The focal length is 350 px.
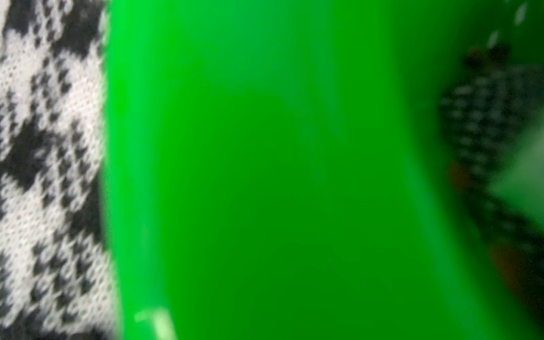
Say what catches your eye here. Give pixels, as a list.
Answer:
- green basket [262, 169]

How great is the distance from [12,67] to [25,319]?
8.6cm

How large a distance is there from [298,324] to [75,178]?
3.31 inches

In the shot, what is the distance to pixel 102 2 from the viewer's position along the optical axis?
4.17 inches

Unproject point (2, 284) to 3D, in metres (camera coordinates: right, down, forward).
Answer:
(-0.085, 0.034, 0.095)

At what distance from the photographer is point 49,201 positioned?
99 millimetres

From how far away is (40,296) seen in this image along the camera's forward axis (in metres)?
0.092

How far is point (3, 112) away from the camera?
4.32 inches

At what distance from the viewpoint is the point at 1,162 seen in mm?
106

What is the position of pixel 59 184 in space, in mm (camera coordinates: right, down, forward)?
(-68, 5, 99)

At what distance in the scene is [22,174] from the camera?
103mm

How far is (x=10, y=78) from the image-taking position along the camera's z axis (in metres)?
0.112

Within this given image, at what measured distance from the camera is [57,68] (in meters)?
0.107
